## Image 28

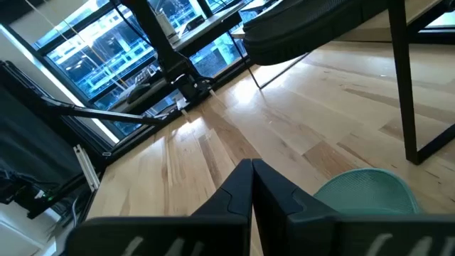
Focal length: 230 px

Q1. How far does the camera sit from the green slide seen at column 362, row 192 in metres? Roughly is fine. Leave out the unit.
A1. 0.19

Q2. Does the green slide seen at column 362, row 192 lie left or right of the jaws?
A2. right

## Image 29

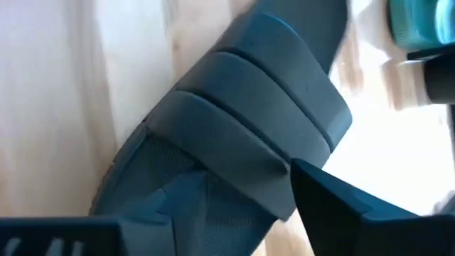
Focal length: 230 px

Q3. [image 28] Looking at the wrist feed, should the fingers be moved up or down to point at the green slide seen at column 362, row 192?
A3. down

